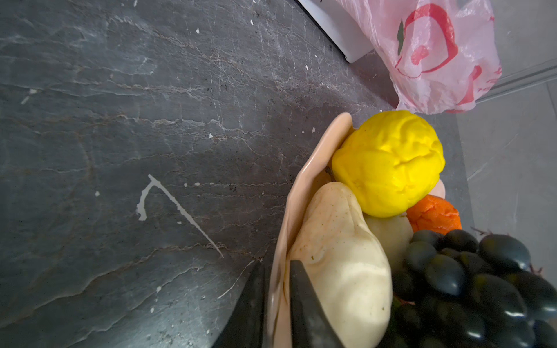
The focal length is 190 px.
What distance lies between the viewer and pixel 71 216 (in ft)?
0.318

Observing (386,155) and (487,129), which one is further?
(487,129)

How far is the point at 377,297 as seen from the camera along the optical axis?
9.8cm

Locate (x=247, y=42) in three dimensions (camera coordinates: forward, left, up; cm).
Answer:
(17.9, 2.9, 10.6)

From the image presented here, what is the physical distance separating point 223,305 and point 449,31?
264 mm

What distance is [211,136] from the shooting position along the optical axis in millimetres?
145

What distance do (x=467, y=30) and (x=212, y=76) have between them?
21.3 cm

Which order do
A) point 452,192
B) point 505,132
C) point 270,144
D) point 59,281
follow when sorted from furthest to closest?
point 505,132
point 452,192
point 270,144
point 59,281

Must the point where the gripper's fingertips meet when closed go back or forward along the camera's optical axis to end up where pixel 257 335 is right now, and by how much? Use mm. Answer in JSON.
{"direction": "back", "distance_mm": 32}

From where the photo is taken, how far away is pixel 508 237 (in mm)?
106

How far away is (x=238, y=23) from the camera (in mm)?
177

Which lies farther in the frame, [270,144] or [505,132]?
[505,132]

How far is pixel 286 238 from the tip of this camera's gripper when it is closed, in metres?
0.020

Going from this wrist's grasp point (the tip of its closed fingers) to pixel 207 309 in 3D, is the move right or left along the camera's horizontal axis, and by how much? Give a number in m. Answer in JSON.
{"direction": "left", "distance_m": 0.044}

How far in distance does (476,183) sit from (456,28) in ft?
2.114

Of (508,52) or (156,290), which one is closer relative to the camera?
(156,290)

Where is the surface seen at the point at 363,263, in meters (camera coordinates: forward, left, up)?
(0.100, -0.044, -0.047)

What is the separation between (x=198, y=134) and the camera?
0.459 feet

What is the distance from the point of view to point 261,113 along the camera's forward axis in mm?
175

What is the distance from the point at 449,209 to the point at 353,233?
131 mm

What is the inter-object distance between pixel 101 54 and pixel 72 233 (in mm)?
94

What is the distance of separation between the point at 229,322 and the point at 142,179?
9.2 cm

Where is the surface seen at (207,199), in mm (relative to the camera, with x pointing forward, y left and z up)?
(136, 49, -22)

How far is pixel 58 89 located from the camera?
0.334 feet

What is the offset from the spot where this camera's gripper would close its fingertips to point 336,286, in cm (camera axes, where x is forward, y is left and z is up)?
(0.1, -2.9, -0.4)

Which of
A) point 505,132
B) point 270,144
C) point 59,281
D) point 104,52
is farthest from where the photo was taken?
point 505,132

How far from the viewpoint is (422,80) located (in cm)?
20.0
